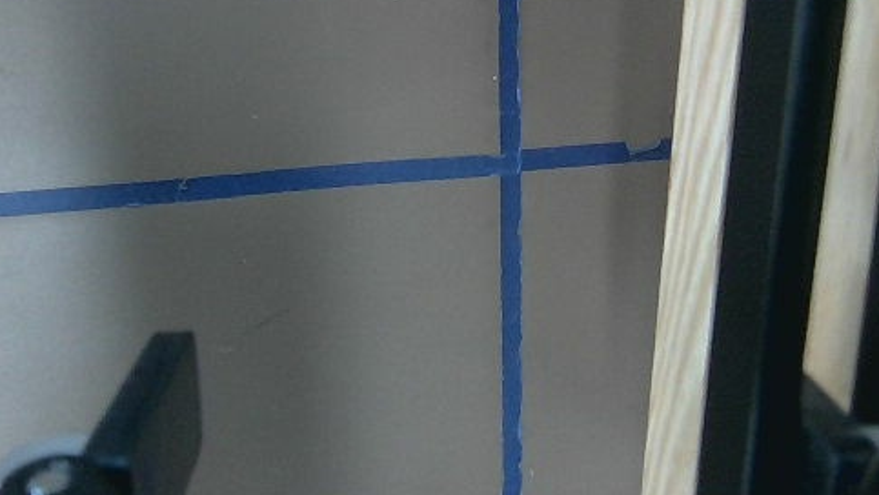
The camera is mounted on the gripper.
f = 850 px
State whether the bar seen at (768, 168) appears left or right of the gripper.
right

